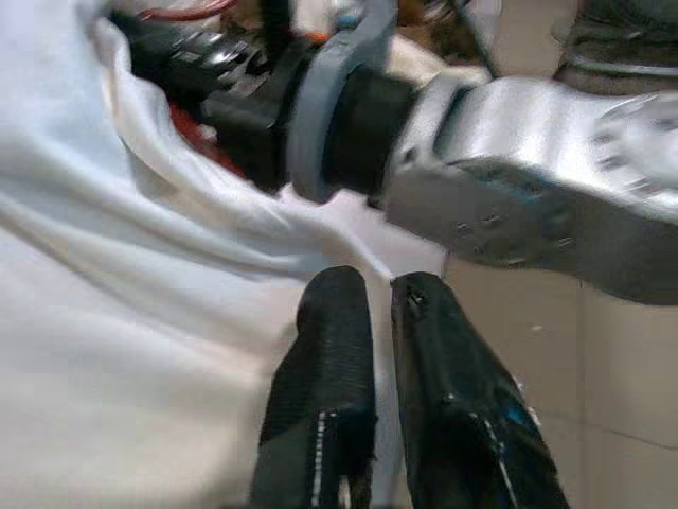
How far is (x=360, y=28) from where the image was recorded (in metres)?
0.149

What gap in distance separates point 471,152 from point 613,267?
0.056 metres

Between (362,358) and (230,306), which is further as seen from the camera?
(230,306)

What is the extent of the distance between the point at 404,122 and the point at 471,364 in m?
0.094

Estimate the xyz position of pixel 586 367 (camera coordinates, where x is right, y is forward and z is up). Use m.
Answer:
(0.495, 0.856, -0.225)

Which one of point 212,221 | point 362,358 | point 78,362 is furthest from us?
point 212,221

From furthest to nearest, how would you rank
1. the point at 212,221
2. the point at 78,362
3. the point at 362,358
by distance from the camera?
the point at 212,221, the point at 78,362, the point at 362,358

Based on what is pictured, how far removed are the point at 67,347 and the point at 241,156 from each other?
0.085 metres

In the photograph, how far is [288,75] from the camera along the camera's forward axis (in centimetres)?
14.4

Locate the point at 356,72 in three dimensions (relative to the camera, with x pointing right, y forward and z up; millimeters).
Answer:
(5, 144, 62)

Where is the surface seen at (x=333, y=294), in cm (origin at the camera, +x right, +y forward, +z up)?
(-0.1, 7.9, -0.7)

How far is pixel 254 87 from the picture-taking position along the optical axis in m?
0.148

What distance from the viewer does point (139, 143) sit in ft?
0.368

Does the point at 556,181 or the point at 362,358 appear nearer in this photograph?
the point at 362,358

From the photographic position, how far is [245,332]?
0.111 metres

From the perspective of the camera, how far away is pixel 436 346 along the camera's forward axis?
6.7 cm

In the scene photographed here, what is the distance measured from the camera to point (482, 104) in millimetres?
135

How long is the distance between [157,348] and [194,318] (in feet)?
0.037

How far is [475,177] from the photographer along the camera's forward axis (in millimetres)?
125

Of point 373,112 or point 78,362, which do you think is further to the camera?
point 373,112

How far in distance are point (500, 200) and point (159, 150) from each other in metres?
0.097

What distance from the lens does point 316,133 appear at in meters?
0.138

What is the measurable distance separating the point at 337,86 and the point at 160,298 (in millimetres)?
84
